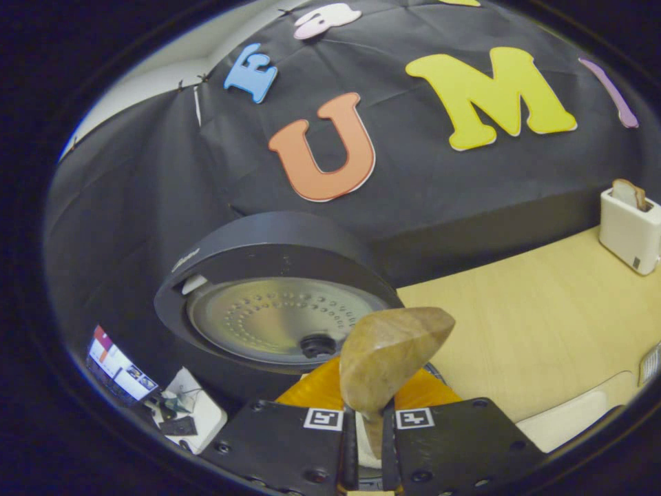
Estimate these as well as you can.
In terms of depth, which comes first from the camera: the spot at (403, 162) or the spot at (434, 397)?
A: the spot at (403, 162)
B: the spot at (434, 397)
B
What's the camera depth reading for the spot at (405, 393)?
A: 7.5 cm
B: 25.9 cm
C: 48.1 cm
D: 14.0 cm
A
Estimate how far the spot at (405, 393) lies from the spot at (251, 138) in the physical scene.
A: 836.0 cm
B: 86.0 cm
C: 391.7 cm
D: 183.5 cm
B
How far off is the spot at (396, 417) from whoever took this picture?
A: 1.9 cm
B: 3.2 cm
C: 5.5 cm
C
How far away from the viewer does the spot at (507, 210) sit?
A: 9.6 cm
B: 20.3 cm
C: 43.0 cm
C
Compute the depth of the spot at (251, 138) in camera coordinates.
A: 68.7 cm
B: 47.8 cm
A
Distance of the spot at (456, 383) from the lens?
A: 14.3 cm
B: 20.3 cm
C: 40.7 cm
D: 28.7 cm
D
